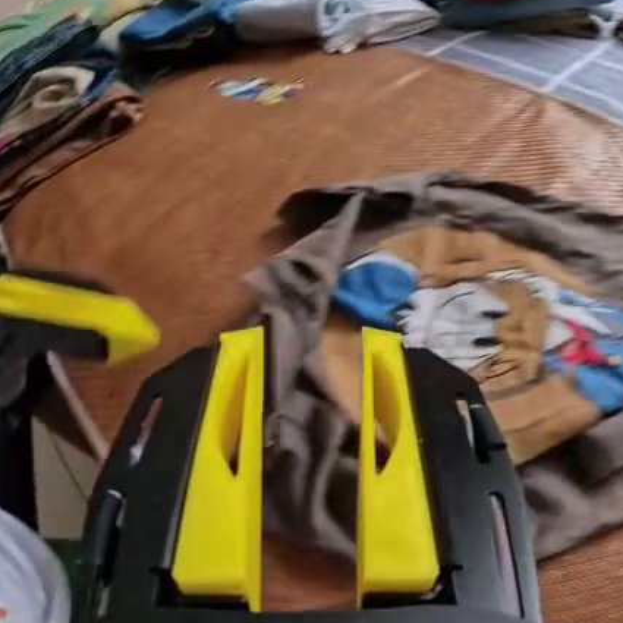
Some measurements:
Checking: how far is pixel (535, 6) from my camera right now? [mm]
It's 762 mm away.
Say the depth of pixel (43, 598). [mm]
Depth: 405 mm.
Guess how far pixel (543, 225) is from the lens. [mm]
The depth is 456 mm.
